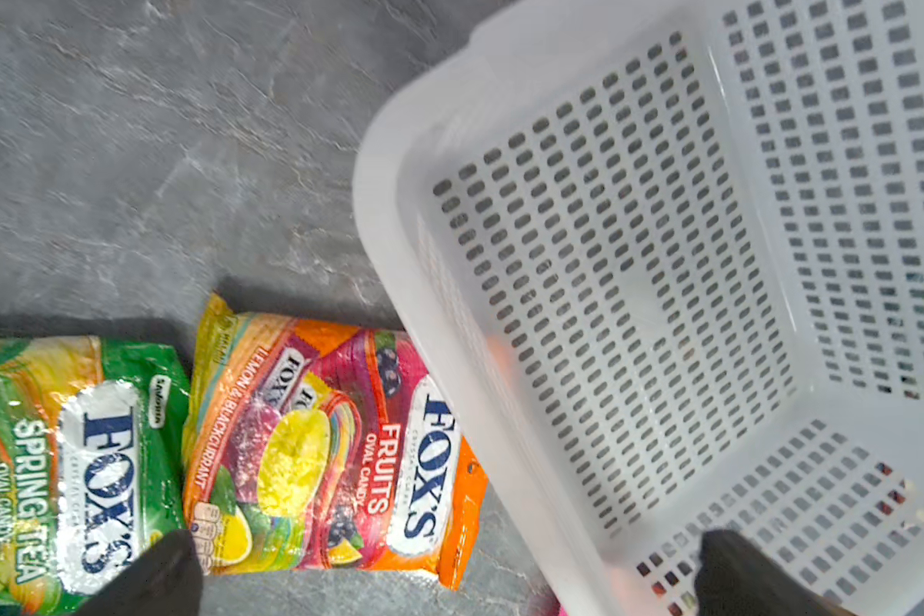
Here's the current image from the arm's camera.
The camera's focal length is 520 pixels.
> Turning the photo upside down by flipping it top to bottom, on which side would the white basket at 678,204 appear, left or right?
right
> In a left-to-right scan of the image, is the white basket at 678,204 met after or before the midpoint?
after
